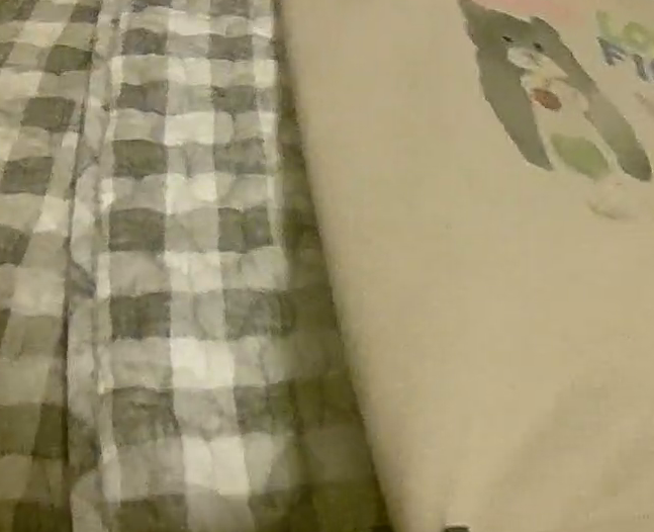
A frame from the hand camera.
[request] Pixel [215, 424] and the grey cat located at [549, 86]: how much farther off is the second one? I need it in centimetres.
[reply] About 13.4 centimetres further away.
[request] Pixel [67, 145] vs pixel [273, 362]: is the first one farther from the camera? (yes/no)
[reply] yes
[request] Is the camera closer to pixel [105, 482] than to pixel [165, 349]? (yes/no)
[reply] yes
